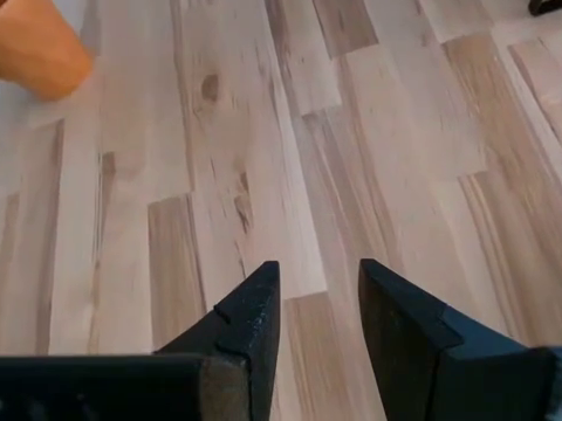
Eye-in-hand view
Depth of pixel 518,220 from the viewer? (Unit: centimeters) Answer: Around 24.4 centimeters.
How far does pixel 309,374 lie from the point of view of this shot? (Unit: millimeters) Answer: It's about 241 millimeters away.
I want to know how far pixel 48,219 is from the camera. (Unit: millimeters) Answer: It's 337 millimeters away.
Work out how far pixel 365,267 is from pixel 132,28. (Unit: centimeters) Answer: I'd say 41.1 centimeters.
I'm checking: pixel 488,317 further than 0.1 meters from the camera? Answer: Yes
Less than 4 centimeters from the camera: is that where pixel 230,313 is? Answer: No
